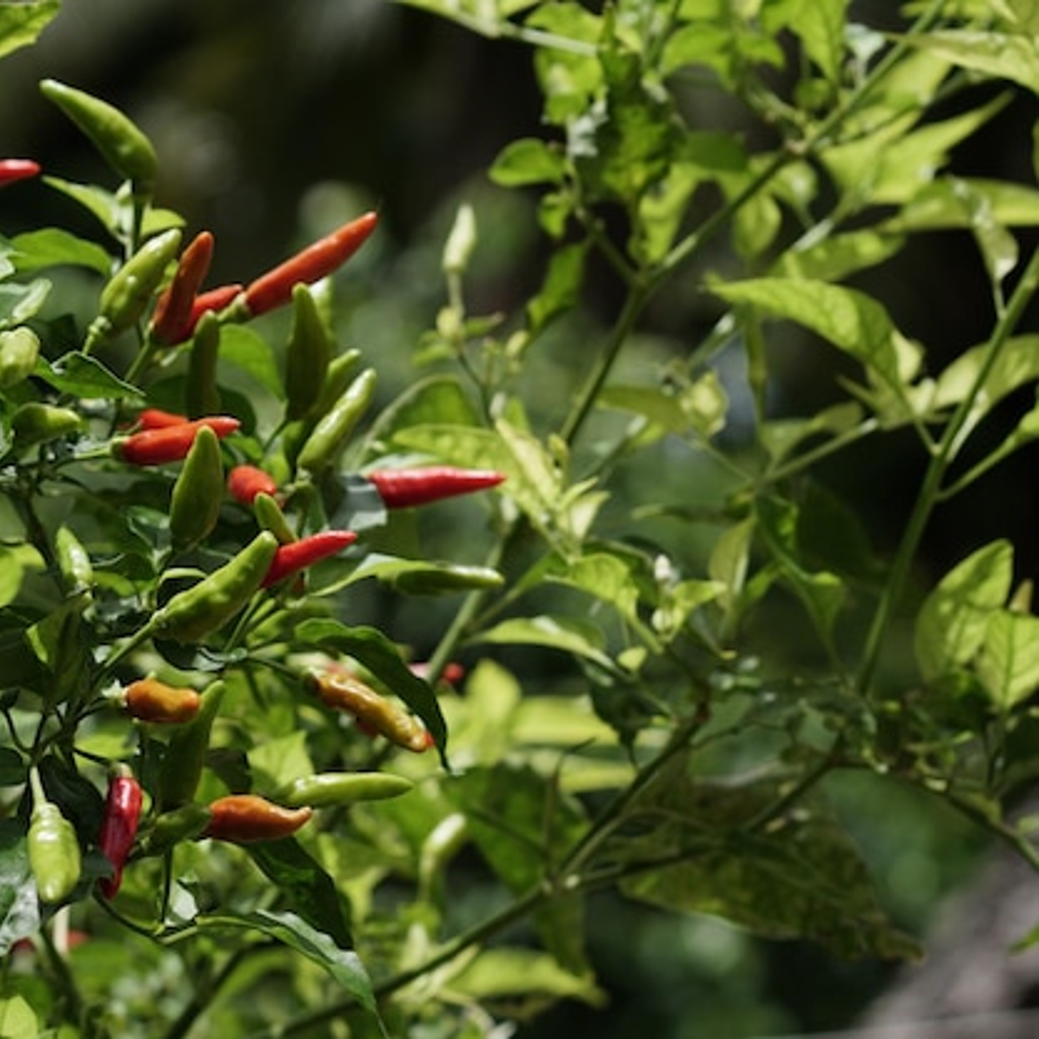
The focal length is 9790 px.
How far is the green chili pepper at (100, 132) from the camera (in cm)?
216.4
